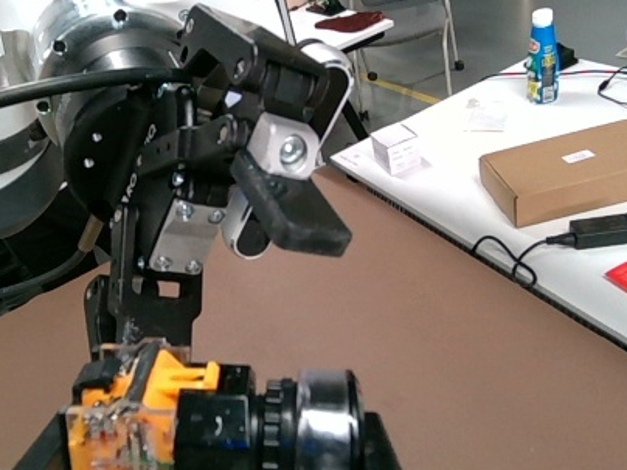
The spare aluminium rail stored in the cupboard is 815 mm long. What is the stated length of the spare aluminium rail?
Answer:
The spare aluminium rail is 815 mm long.
How far off is the spot at pixel (194, 28) from whoever took this picture?
Answer:
About 241 mm.
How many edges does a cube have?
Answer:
Twelve edges
By how much does the camera's distance to the spot at pixel (562, 376) exceed its distance to the spot at pixel (207, 428)?
Answer:
Roughly 699 mm farther from the camera.
Taking depth into account, what's the distance between the point located at (152, 459) and the spot at pixel (142, 69)?
Answer:
Close to 177 mm.
How far is the spot at pixel (208, 0) from where the picture was taken?
Answer:
Maybe 321 mm.
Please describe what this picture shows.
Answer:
The picture shows black and metallic robotic hardware with an orange component in the foreground, above a brown surface, with white tables holding various items in the background.
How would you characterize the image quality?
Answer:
Somewhat soft and grainy
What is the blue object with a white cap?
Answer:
It is a bottle.
